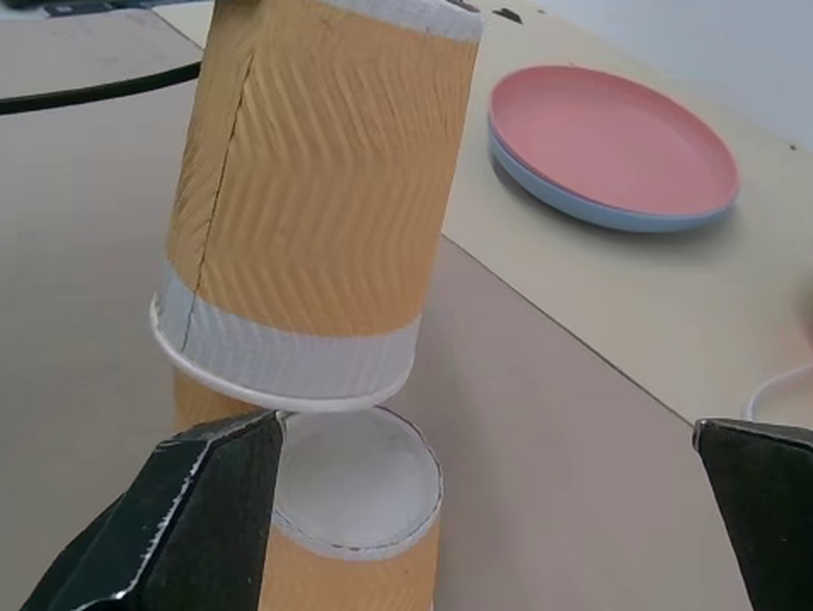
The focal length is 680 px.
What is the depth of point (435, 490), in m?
0.20
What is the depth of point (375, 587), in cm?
19.3
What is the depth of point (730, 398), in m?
0.37
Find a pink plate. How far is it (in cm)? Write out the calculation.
Location: (607, 139)
Edge pixels: (491, 101), (739, 183)
Apparent size = sqrt((739 - 491)^2 + (183 - 101)^2) = 261 px
Physical size ≈ 19.3 cm
Depth = focal length * physical size / apparent size = 680 * 19.3 / 261 = 50.3 cm
